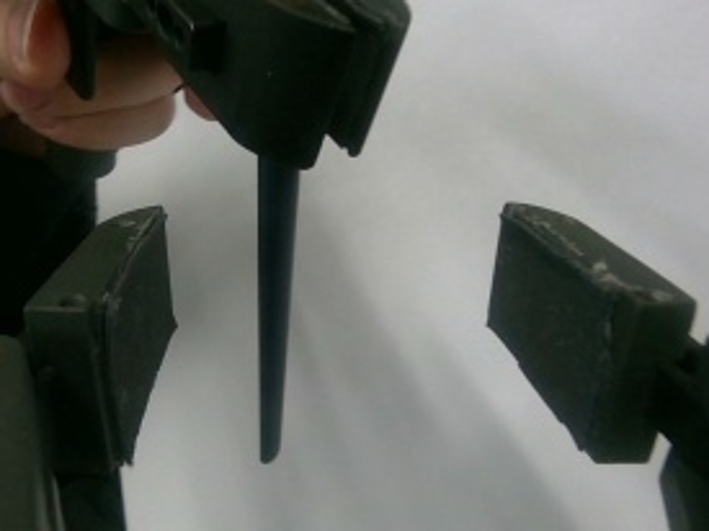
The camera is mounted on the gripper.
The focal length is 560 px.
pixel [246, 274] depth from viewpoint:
10.5 inches
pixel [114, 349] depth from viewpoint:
3.0 inches
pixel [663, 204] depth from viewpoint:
7.5 inches
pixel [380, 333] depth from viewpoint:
8.3 inches
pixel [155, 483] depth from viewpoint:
8.5 inches
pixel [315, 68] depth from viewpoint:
2.8 inches
